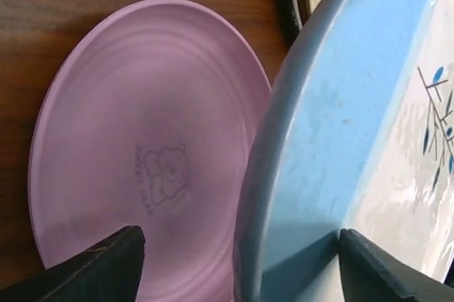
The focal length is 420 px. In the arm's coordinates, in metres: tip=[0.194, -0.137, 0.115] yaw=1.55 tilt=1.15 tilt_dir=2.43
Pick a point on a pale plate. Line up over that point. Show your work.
Pale plate: at (378, 107)
Spot straight below the gripper: (240, 233)
Error right in the image ≈ 0.032 m
Error up in the image ≈ 0.046 m
Image right, in the arm's axes = (cos(yaw), sin(yaw)) = (cos(1.55), sin(1.55)) = (0.021, 1.000)
Image up, in the arm's axes = (-sin(yaw), cos(yaw)) = (-1.000, 0.021)
Move = error right × image right + error up × image up = 0.032 × (0.021, 1.000) + 0.046 × (-1.000, 0.021) = (-0.045, 0.033) m
Target = tip + move = (0.194, -0.137) + (-0.045, 0.033) = (0.149, -0.104) m
Length of the move = √((-0.045)² + 0.033²) = 0.056 m
Lined up already (within 0.02 m)? 0.056 ≥ 0.02, so no
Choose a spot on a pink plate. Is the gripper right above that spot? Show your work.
Pink plate: at (153, 110)
Spot straight below the gripper: (240, 233)
Error right in the image ≈ 0.055 m (as if seen from straight overhead; perspective puts the point's pixel left of the landing spot)
Error up in the image ≈ 0.050 m
Image right, in the arm's axes = (cos(yaw), sin(yaw)) = (cos(1.55), sin(1.55)) = (0.021, 1.000)
Image up, in the arm's axes = (-sin(yaw), cos(yaw)) = (-1.000, 0.021)
Move = error right × image right + error up × image up = 0.055 × (0.021, 1.000) + 0.050 × (-1.000, 0.021) = (-0.049, 0.056) m
Target = tip + move = (0.194, -0.137) + (-0.049, 0.056) = (0.145, -0.081) m
Length of the move = √((-0.049)² + 0.056²) = 0.074 m
Lined up (within 0.02 m)? 0.074 ≥ 0.02, so no
